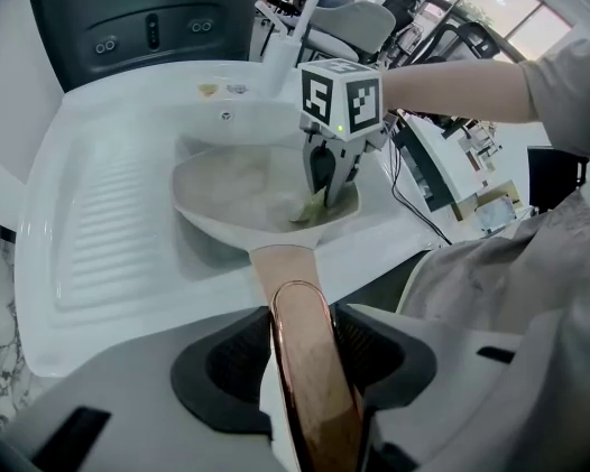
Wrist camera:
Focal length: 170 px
<question>How much extra distance from the camera does the scrubber at column 310, row 209 have compared with the surface at column 377, row 141, in millimeters?</question>
<answer>Around 88 mm</answer>
<question>Give the depth of the pan at column 231, row 183 relative to the camera. (Unit: millimeters)</question>
<answer>Around 313 mm</answer>
<question>Determine whether the surface at column 180, row 102 is positioned at a distance of less than 110 mm from the camera.</question>
<answer>No</answer>
<question>Which object has the greater depth, the surface at column 397, row 182 or the surface at column 360, row 323?</question>
<answer>The surface at column 397, row 182</answer>
<question>Which one is more distant from the lens: the surface at column 414, row 163 or the surface at column 184, row 111?</question>
<answer>The surface at column 414, row 163</answer>
<question>What's the z-distance of the surface at column 295, row 190 from the camera, in millimeters?</question>
<answer>Around 346 mm</answer>
<question>Measure how far the scrubber at column 310, row 209 and the surface at column 360, row 323 are from each other. (Unit: millimeters)</question>
<answer>Around 209 mm</answer>
